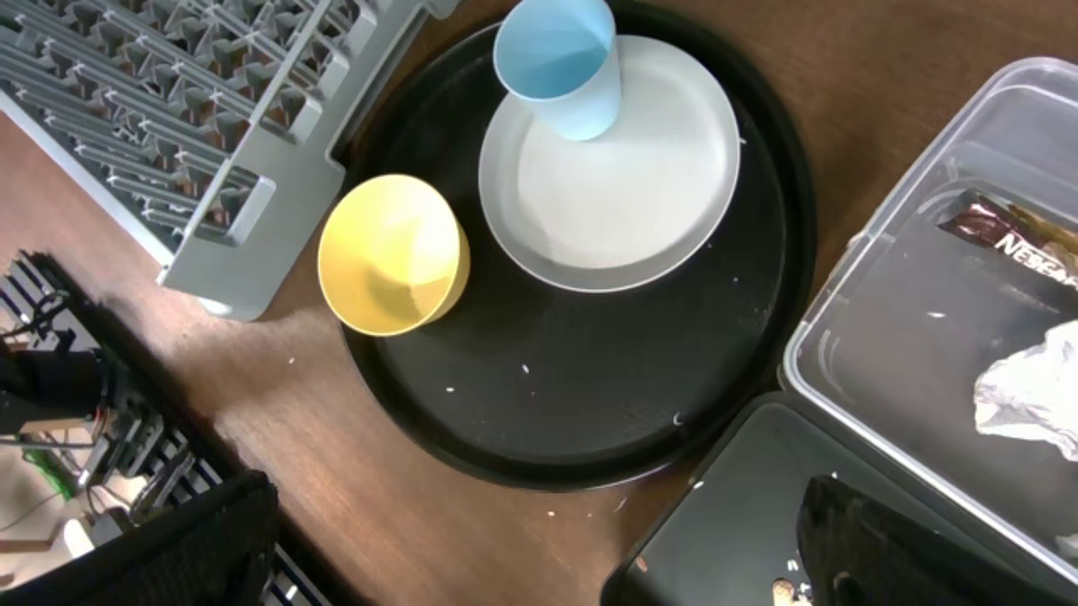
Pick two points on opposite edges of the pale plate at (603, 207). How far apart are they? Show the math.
Actual size ≈ 18.7 cm
Edges: (493, 233), (731, 107)
Apparent size = sqrt((731 - 493)^2 + (233 - 107)^2) = 269 px
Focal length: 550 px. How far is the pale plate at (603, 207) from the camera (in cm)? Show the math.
Distance from the camera = focal length * actual size / apparent size = 550 * 18.7 / 269 = 38.2 cm
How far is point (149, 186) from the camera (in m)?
0.480
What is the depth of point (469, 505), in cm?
41.5
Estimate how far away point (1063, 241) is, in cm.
29.6
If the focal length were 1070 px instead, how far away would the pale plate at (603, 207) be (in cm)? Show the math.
Distance from the camera = focal length * actual size / apparent size = 1070 * 18.7 / 269 = 74.4 cm
